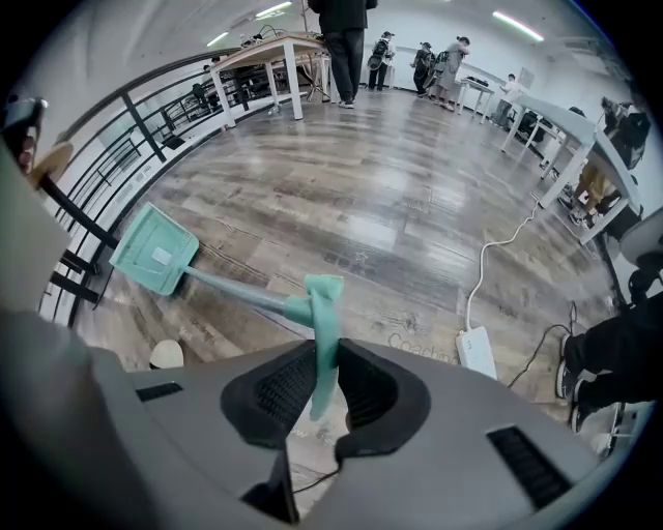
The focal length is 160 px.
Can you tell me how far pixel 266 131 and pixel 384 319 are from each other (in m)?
1.519

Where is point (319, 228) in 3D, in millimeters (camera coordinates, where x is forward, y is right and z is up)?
(490, -27, 108)

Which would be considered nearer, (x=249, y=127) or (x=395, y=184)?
(x=395, y=184)

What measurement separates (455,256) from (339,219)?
0.396 m

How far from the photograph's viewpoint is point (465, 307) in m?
0.345

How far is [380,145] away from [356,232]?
0.696 meters

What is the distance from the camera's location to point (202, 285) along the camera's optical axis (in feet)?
1.365

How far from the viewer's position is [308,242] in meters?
0.466

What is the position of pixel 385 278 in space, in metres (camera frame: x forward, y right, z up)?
(0.402, 0.154, -0.045)

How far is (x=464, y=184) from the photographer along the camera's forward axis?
0.595 metres

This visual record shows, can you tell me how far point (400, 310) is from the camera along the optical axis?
36.2 centimetres

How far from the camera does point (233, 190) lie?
2.047 ft

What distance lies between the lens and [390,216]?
1.642 feet

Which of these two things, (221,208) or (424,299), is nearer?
(424,299)

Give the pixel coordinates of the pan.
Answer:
(155, 251)

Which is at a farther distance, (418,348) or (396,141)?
(396,141)

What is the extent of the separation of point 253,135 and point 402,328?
5.304 feet

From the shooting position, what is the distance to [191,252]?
0.447 m
